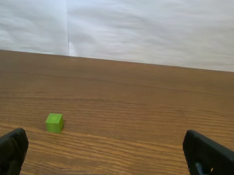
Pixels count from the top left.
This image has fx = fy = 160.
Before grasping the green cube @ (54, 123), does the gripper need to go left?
Yes.

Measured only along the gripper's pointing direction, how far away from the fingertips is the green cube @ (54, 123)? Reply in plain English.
Along the tool axis, the green cube @ (54, 123) sits beyond the tool tip by 144 mm.

